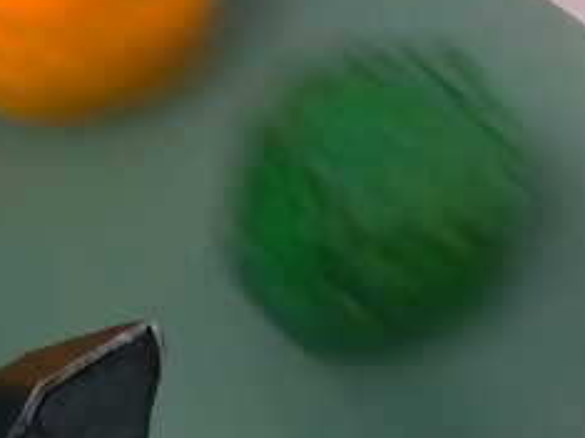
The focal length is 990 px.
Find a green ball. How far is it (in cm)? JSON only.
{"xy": [387, 197], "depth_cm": 16.7}
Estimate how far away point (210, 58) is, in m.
0.244
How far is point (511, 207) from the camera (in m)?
0.174
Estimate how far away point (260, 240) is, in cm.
17.3
